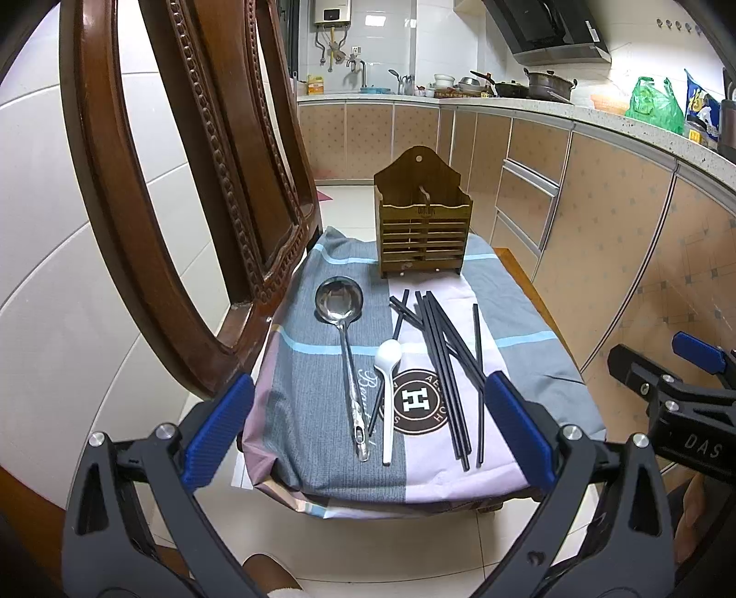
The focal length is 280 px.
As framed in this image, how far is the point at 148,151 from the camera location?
0.49 m

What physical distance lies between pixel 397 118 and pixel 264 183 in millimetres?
2077

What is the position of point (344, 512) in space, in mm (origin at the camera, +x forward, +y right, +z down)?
(209, -23, 210)

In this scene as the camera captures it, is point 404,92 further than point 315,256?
Yes

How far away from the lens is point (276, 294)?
31.4cm

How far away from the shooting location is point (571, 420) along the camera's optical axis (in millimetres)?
231

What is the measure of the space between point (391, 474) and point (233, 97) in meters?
0.41

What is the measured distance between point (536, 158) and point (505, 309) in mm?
781

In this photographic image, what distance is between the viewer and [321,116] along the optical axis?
1.92 metres

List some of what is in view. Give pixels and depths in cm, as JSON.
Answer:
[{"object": "wooden slatted utensil holder", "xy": [422, 229], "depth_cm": 41.5}, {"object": "cloth-covered low table", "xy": [295, 405], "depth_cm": 27.0}, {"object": "white spoon", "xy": [386, 387], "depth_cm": 29.5}, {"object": "steel ladle", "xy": [345, 349], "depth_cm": 33.9}]

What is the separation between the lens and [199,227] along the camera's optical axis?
0.80m

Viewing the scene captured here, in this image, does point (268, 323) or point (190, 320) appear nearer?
point (190, 320)

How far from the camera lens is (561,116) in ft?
1.98

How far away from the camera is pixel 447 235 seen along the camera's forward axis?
0.42m

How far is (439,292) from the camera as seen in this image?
0.43 metres

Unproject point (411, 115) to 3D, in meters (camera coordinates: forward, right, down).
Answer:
(1.909, 0.344, -1.400)

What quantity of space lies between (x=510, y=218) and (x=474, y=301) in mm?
837

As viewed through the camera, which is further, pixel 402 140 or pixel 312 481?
pixel 402 140
